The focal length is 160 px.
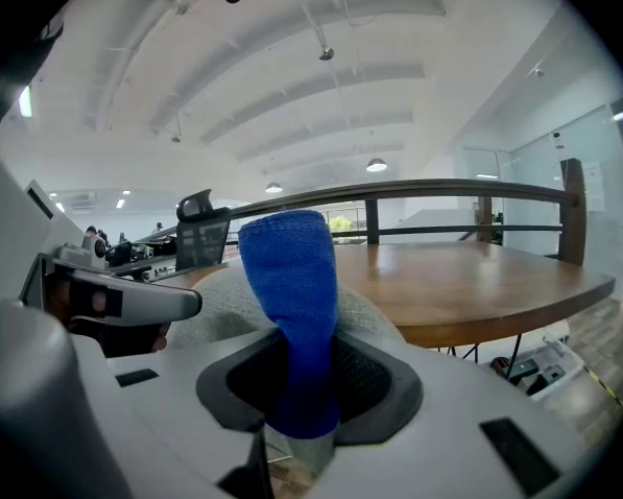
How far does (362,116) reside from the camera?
303.9 cm

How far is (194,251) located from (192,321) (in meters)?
0.909

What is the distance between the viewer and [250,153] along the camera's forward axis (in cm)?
420.7

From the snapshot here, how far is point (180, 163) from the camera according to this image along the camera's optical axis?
10.090 ft

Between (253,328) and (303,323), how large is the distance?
3.08 inches

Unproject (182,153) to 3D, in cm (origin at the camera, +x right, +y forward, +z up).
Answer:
(-317.1, 288.9, 235.5)

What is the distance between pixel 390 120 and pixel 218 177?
5.180m

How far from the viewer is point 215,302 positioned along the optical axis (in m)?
0.147

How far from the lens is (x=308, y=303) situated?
0.270 feet

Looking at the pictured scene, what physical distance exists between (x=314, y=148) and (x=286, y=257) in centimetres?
519.9

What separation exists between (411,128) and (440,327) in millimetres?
5032

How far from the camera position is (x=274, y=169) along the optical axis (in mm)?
5214

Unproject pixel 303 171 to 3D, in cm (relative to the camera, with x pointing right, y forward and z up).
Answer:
(-30.5, 544.2, 284.7)

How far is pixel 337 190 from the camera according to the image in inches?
28.71

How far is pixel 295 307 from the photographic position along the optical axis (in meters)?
0.081

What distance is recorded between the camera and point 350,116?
10.077 feet

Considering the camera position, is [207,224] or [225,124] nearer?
[207,224]

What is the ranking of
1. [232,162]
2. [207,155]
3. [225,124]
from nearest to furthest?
[225,124], [207,155], [232,162]

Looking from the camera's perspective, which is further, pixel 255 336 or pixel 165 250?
pixel 165 250

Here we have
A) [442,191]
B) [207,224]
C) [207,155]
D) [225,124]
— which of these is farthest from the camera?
[207,155]

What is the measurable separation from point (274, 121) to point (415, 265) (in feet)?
14.256

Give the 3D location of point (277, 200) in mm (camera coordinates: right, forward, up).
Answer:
(-189, 839, 268)

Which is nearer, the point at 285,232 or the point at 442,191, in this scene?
the point at 285,232
